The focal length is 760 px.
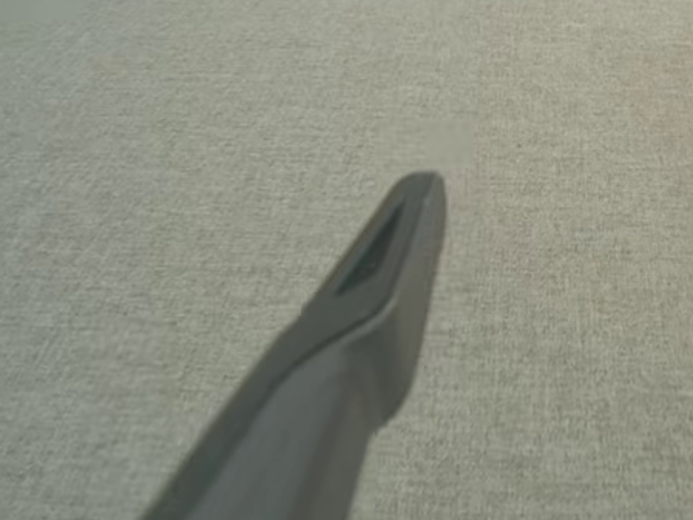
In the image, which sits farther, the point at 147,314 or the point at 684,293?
the point at 147,314

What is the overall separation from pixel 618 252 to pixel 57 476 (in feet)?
0.52

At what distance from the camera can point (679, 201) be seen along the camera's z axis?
23.6cm

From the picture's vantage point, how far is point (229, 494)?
71 mm

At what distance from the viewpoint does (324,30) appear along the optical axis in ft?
1.15

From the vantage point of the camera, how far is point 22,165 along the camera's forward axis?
0.30 metres

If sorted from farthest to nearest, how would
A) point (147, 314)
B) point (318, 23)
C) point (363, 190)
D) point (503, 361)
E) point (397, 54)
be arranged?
point (318, 23), point (397, 54), point (363, 190), point (147, 314), point (503, 361)

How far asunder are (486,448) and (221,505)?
0.441 ft

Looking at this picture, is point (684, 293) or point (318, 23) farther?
point (318, 23)

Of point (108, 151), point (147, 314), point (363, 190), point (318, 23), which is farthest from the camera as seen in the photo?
point (318, 23)

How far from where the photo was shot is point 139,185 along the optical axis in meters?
0.28

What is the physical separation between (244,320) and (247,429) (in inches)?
6.33

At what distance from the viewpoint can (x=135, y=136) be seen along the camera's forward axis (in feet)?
1.00

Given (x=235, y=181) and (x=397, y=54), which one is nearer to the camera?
(x=235, y=181)

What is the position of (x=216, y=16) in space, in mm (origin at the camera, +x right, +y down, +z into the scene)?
(-61, -117, 376)

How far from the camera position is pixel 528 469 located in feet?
0.62

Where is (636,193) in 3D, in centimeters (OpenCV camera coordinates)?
(9.6, -2.1, 24.2)

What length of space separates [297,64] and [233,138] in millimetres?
55

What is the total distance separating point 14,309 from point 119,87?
0.380ft

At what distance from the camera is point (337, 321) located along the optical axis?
84 mm

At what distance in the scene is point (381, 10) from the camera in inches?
14.27

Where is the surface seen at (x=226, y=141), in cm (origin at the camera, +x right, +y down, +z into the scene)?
(-4.3, -4.4, 29.5)

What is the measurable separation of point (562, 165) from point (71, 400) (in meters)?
0.16
